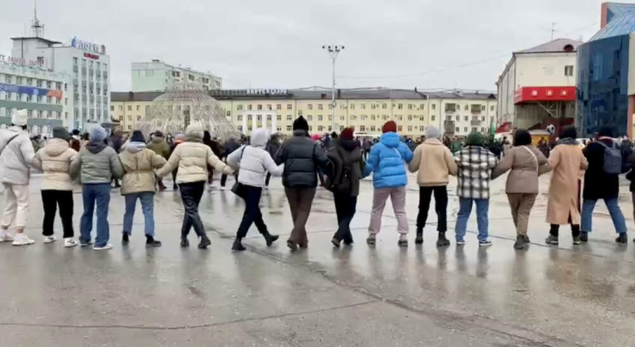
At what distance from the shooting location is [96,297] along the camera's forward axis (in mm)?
6305

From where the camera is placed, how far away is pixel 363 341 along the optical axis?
5074mm

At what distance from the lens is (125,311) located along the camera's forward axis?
19.2 feet

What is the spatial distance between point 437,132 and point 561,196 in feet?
6.71

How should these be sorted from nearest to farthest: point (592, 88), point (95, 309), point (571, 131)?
point (95, 309), point (571, 131), point (592, 88)

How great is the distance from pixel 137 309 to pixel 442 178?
4.96 metres

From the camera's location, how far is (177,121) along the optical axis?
45219 mm

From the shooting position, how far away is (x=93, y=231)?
1035 centimetres

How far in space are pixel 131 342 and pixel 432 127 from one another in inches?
227

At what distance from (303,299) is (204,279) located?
4.50 feet

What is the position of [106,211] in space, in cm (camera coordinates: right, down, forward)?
(-296, 54, 888)

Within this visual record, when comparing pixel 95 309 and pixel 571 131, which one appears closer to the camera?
pixel 95 309

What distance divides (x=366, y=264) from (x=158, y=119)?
39.1 metres

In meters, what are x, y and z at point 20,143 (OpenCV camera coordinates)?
(-4.32, -0.44, 9.21)

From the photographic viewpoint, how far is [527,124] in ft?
220

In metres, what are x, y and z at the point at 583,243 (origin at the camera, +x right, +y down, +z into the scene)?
(3.94, 1.04, 9.39)

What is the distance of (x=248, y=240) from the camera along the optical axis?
31.6 feet

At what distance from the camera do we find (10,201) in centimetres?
931

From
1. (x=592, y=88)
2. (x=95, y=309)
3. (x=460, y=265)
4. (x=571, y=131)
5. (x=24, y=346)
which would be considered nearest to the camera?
(x=24, y=346)

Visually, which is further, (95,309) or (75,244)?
(75,244)

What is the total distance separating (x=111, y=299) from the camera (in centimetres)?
624

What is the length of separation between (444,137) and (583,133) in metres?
10.4

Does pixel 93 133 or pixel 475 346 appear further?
pixel 93 133
